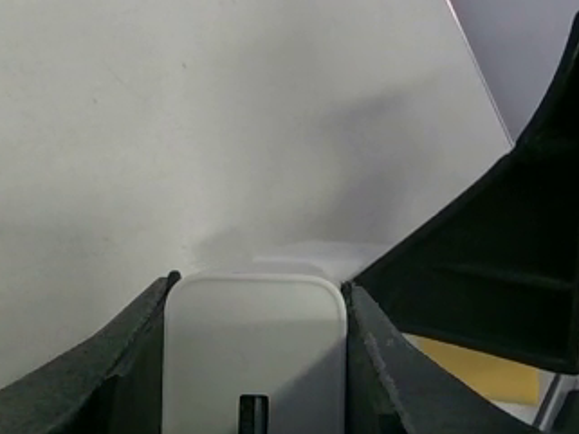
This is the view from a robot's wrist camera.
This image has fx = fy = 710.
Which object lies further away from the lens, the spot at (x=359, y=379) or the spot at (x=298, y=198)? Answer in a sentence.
Depth comparison of the spot at (x=359, y=379) and the spot at (x=298, y=198): the farther is the spot at (x=298, y=198).

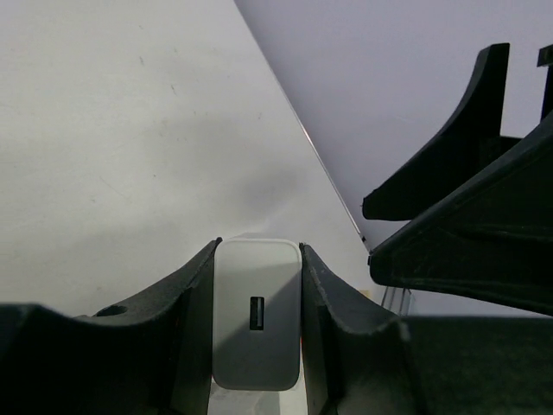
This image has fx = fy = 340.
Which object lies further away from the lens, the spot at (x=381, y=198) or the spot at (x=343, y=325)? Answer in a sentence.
Depth comparison of the spot at (x=381, y=198) and the spot at (x=343, y=325): the farther is the spot at (x=381, y=198).

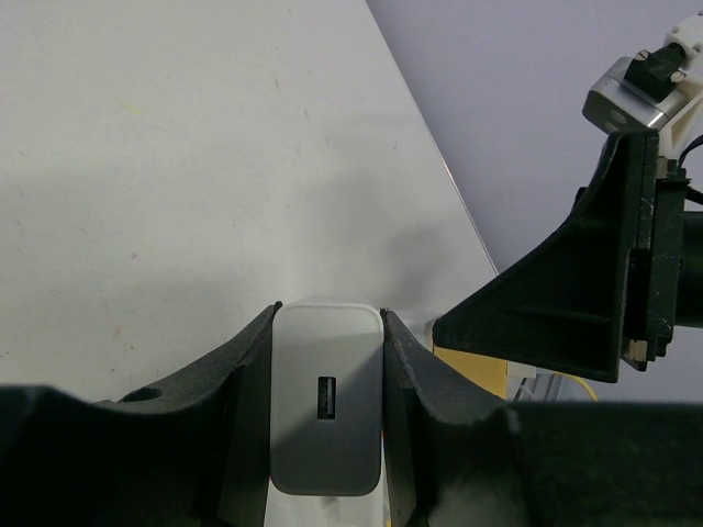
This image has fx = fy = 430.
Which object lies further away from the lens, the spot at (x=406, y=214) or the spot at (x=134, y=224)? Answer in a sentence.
Depth comparison of the spot at (x=406, y=214) and the spot at (x=134, y=224): the farther is the spot at (x=406, y=214).

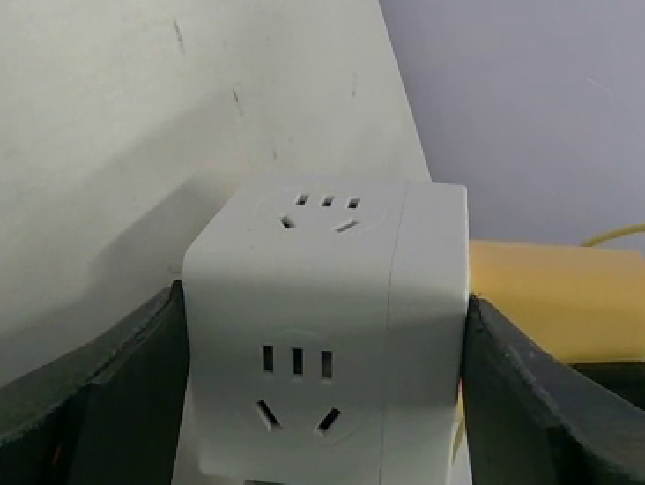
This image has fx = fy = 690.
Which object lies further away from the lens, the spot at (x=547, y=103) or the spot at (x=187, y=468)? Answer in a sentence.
Depth comparison of the spot at (x=547, y=103) and the spot at (x=187, y=468): the farther is the spot at (x=547, y=103).

